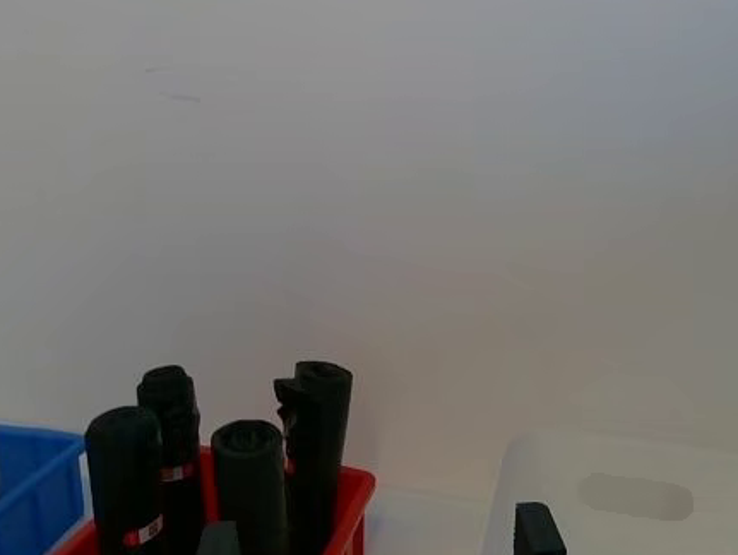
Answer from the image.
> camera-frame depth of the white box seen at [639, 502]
49.7 centimetres
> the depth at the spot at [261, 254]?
62.0 centimetres
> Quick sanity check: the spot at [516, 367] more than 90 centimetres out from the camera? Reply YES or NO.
NO
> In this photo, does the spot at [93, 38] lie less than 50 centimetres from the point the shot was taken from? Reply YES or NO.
NO
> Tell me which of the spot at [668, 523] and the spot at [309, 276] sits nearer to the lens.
The spot at [668, 523]
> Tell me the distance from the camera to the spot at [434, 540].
56.2 centimetres
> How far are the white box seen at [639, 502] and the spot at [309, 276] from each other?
32.9 centimetres
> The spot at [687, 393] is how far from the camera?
54.3 centimetres
